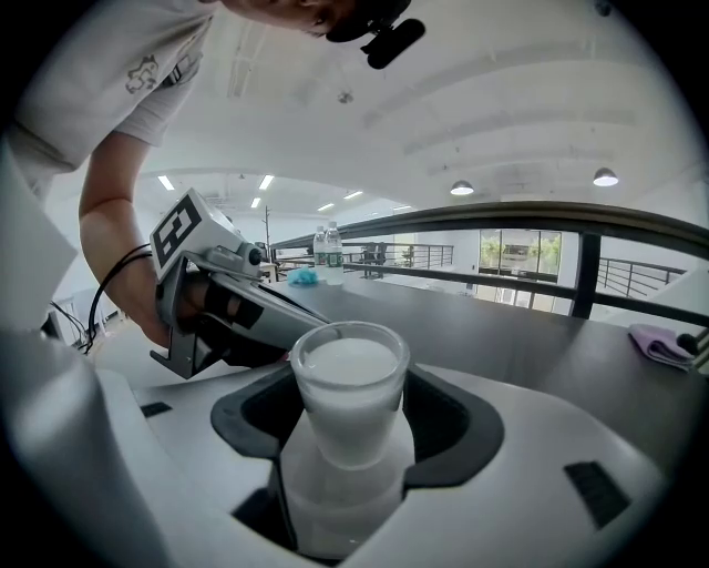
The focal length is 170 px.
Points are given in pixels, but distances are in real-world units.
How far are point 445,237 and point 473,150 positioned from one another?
14.751 feet

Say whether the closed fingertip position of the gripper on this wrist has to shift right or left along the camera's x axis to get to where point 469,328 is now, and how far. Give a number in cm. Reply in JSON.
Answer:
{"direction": "right", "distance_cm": 20.7}

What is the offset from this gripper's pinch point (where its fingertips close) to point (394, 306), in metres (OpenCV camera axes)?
(0.105, 0.007, 0.280)

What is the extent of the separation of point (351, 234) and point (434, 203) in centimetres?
638.7

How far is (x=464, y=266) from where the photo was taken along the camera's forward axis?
7132mm

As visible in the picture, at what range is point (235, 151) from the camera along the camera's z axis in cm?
197.4

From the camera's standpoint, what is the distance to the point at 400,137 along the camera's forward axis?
335.1 centimetres

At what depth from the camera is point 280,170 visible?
8.868ft

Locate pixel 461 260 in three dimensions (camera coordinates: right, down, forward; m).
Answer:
(5.157, -1.013, 7.167)

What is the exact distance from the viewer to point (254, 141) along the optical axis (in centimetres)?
208.9

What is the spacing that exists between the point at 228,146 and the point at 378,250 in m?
4.835

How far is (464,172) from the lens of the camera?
4319 mm

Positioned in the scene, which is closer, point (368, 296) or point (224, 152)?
point (368, 296)

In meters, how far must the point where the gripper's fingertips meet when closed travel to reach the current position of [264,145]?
3.601

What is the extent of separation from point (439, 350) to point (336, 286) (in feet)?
1.450

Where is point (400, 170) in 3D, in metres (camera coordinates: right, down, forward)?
(1.338, -3.180, 4.182)

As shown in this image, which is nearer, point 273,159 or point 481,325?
point 481,325

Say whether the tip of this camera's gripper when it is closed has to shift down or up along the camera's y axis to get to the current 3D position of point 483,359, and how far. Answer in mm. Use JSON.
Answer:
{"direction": "down", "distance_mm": 50}

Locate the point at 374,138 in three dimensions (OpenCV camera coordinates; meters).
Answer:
(0.502, -3.384, 3.221)

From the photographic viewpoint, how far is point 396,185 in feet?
14.665

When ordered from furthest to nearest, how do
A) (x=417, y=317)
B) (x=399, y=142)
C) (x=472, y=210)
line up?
1. (x=399, y=142)
2. (x=472, y=210)
3. (x=417, y=317)

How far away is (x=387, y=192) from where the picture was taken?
14.722 ft

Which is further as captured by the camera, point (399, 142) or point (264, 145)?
point (399, 142)

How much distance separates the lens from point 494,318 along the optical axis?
266 mm

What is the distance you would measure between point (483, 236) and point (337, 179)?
273.93 inches

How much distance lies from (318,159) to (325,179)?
0.462 metres

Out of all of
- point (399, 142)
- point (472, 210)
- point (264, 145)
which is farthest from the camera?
point (399, 142)
